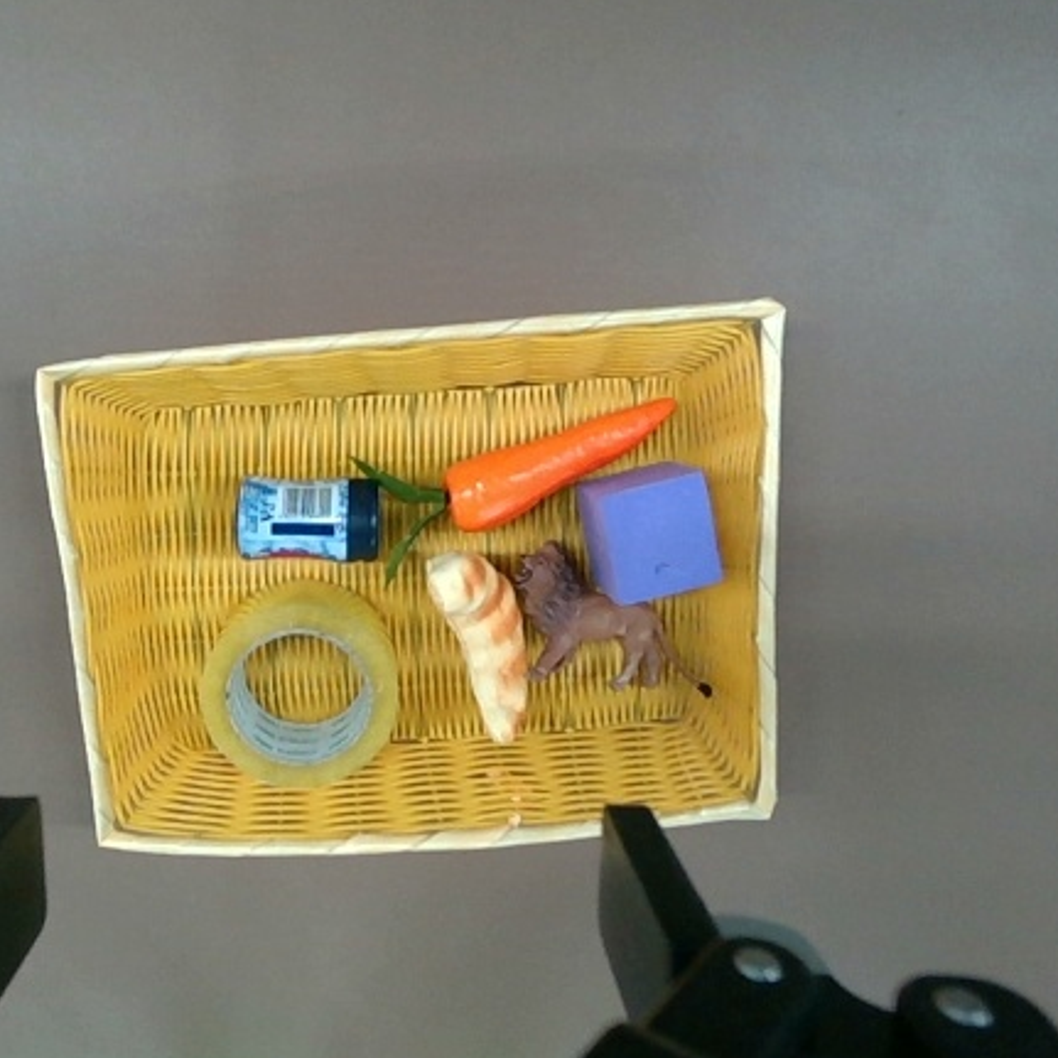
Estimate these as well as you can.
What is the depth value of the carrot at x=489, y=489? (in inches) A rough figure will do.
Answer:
About 21 inches.
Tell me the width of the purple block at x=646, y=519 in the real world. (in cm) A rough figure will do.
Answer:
About 7 centimeters.
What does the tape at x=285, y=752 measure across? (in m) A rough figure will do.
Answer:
Close to 0.11 meters.
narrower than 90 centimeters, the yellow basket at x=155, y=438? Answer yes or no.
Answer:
yes
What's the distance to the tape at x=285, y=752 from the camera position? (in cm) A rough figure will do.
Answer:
It's 55 centimeters away.
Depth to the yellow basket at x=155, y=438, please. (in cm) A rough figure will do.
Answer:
55 centimeters or so.
